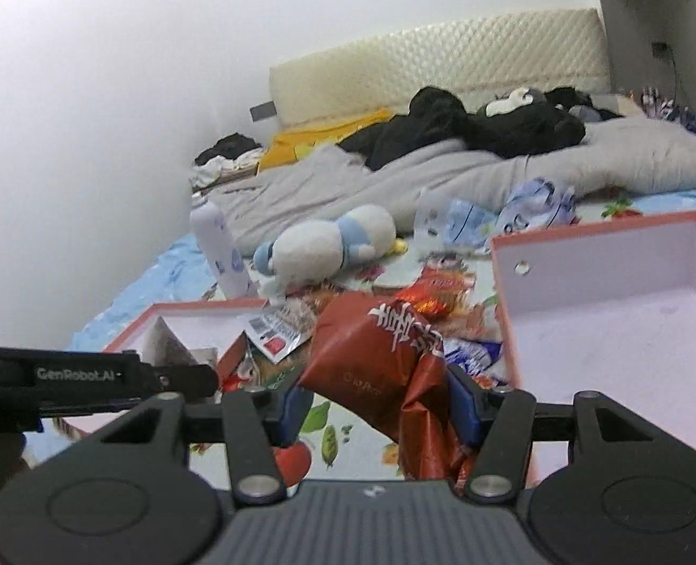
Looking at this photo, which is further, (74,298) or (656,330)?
(74,298)

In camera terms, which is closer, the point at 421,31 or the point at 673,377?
the point at 673,377

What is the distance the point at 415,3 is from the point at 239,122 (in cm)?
126.7

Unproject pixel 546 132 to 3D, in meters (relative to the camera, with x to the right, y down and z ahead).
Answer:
(0.483, -0.370, 0.837)

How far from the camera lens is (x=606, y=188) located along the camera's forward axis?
747mm

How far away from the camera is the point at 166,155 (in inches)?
73.61

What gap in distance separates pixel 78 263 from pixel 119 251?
0.241 metres

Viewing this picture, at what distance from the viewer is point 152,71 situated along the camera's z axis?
1.728 meters

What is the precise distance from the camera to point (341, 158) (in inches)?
47.60

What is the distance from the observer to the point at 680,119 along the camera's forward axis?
4.294 ft

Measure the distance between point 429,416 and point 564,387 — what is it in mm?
342

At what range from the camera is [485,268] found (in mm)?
627

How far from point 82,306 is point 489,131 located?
62.14 inches

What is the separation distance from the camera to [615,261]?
433 millimetres

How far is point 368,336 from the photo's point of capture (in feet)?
0.395

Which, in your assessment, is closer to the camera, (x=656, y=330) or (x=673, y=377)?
(x=673, y=377)

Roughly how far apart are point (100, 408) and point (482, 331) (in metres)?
0.455

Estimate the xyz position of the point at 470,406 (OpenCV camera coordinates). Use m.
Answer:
(0.031, 0.033, 0.096)

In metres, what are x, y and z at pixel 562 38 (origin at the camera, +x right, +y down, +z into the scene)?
(1.071, -1.252, 1.512)

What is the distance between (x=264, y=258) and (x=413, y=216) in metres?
0.300

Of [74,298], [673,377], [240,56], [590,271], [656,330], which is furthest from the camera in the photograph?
[240,56]

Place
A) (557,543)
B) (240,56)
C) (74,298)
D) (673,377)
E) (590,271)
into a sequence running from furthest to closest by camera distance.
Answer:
(240,56) → (74,298) → (590,271) → (673,377) → (557,543)

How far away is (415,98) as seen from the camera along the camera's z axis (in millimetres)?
1310
